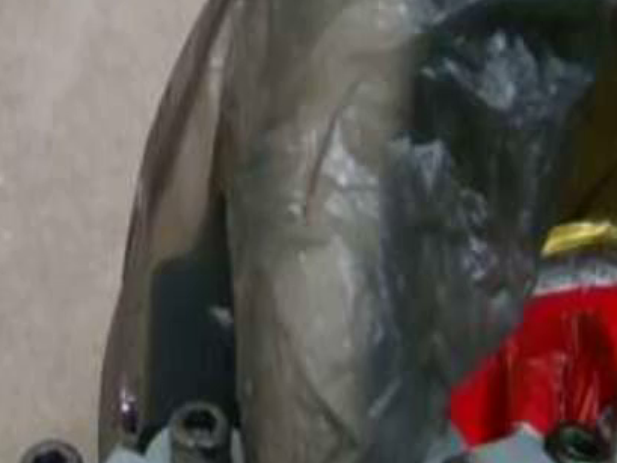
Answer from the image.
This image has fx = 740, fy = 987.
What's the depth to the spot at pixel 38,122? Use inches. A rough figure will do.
Depth: 24in.

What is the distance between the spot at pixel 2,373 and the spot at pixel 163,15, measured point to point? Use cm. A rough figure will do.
roughly 29cm

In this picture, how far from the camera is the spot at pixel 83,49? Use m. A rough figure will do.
Roughly 0.64m from the viewpoint.

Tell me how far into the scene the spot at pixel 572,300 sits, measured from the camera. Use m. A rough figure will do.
Its depth is about 0.25m.

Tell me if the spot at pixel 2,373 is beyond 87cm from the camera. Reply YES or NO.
NO.

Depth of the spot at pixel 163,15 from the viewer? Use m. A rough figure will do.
Roughly 0.66m from the viewpoint.

